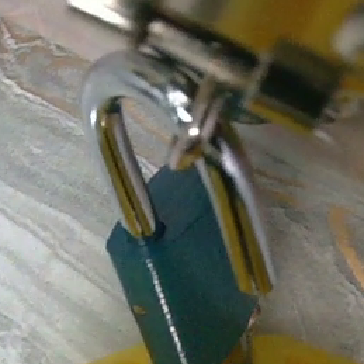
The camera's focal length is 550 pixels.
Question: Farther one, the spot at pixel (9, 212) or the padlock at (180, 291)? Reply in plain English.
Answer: The spot at pixel (9, 212) lies farther out.

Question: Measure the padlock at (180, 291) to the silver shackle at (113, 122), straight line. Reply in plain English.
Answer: It's about 0.023 m.

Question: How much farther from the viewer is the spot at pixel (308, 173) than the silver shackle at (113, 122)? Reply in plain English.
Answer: Something like 0.037 m.

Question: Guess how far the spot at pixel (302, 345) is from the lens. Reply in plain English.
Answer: Around 0.086 m.

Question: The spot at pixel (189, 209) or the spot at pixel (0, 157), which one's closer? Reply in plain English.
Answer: The spot at pixel (189, 209) is in front.

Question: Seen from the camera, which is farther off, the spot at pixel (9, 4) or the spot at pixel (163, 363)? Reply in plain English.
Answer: The spot at pixel (9, 4) is the farther one.

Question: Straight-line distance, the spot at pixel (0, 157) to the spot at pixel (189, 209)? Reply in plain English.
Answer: About 0.045 m, straight-line.

